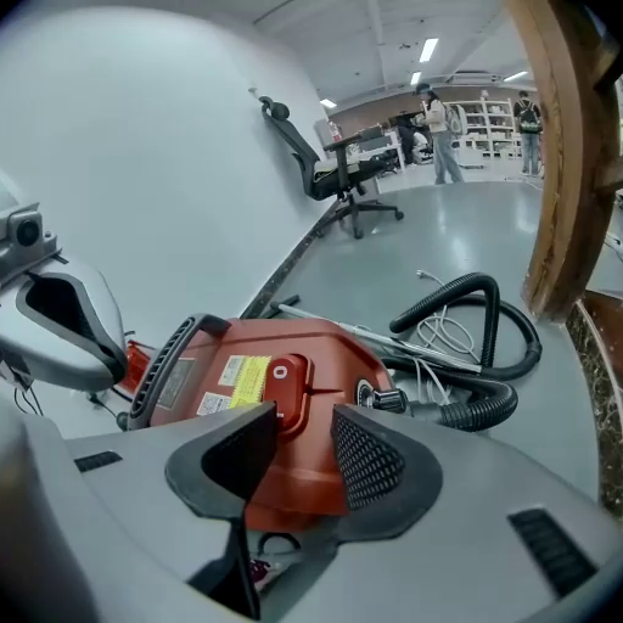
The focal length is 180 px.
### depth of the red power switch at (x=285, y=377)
roughly 4.9 in

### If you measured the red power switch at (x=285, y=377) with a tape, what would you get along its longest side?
roughly 2.0 in

